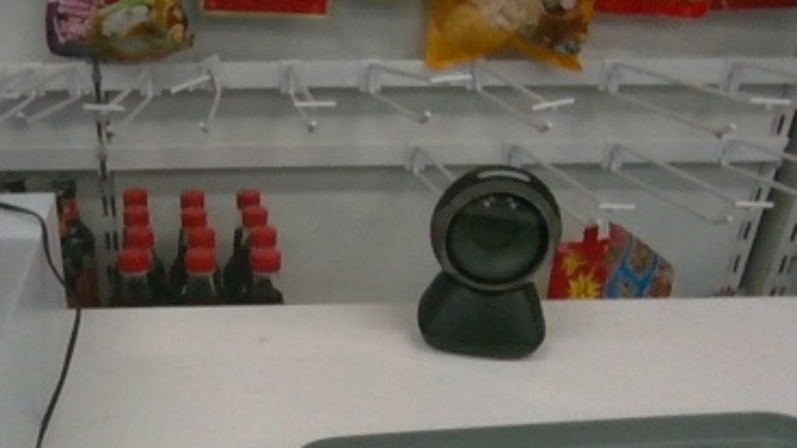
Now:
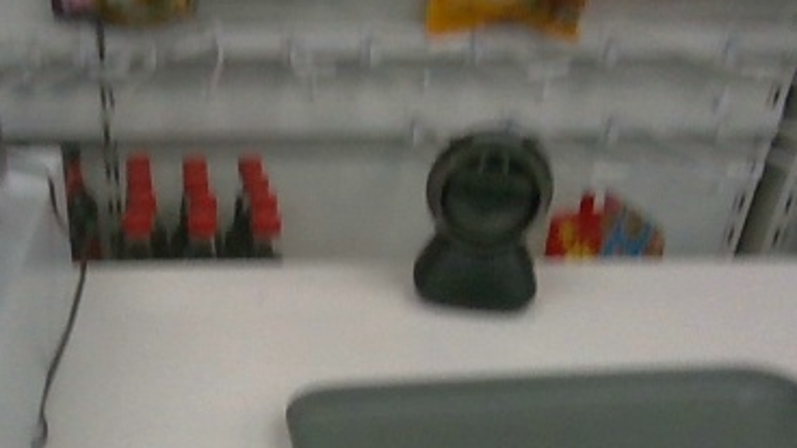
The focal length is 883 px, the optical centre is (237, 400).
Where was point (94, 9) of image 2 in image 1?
[89, 44]
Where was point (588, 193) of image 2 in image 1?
[591, 222]
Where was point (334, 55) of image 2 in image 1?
[333, 86]
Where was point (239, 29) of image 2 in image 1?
[236, 61]
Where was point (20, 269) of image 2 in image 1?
[10, 323]
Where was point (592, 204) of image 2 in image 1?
[596, 233]
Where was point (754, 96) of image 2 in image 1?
[758, 122]
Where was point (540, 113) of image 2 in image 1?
[543, 142]
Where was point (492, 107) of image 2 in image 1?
[493, 137]
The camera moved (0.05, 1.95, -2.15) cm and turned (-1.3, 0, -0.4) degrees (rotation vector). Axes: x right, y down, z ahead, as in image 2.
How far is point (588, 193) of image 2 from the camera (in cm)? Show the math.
In image 1: (591, 222)
Lens distortion: small
Corrected for the turn = (591, 222) rotated by (1.3, 0, 0.4) degrees = (594, 204)
Disparity in y = 204 - 193 = 11 px
Pixels from centre = 204 - 400 = -196 px
Depth = (focal length * move down - pixels from centre * move ahead) / disparity = (883 * 1.95 - (-196) * (-2.15)) / 11 = (1721.85 - 421.4) / 11 = 1300.45 / 11 = 118.2 cm
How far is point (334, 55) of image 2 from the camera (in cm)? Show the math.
In image 1: (333, 86)
Lens distortion: small
Corrected for the turn = (333, 86) rotated by (1.3, 0, 0.4) degrees = (336, 64)
Disparity in y = 64 - 55 = 9 px, too small to triangulate
Estimated depth ≈ 106.8 cm
